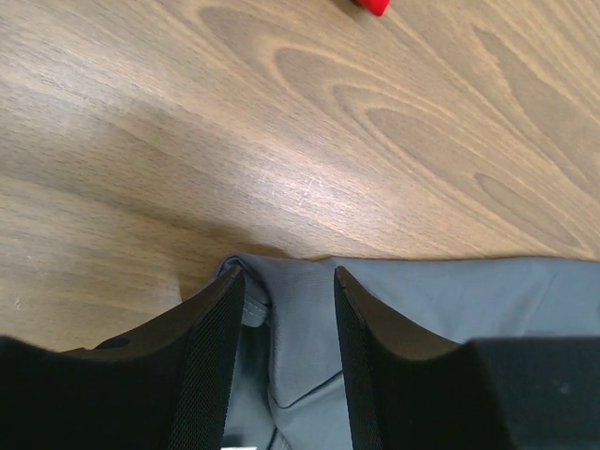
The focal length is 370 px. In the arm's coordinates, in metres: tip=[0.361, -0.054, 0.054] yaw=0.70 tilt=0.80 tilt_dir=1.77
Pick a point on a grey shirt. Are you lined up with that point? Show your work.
Grey shirt: pixel (450, 309)
Spot straight below the gripper: (261, 257)
Error right in the image ≈ 0.133 m
Error up in the image ≈ -0.053 m
Image right, in the arm's axes = (cos(yaw), sin(yaw)) = (cos(0.70), sin(0.70)) = (0.765, 0.644)
Image up, in the arm's axes = (-sin(yaw), cos(yaw)) = (-0.644, 0.765)
Move = error right · image right + error up · image up = 0.133 · (0.765, 0.644) + (-0.053) · (-0.644, 0.765) = (0.136, 0.045) m
New position = tip + move = (0.361, -0.054) + (0.136, 0.045) = (0.497, -0.009) m
Distance to move = √(0.136² + 0.045²) = 0.143 m
Lined up (within 0.02 m)? 0.143 ≥ 0.02, so no
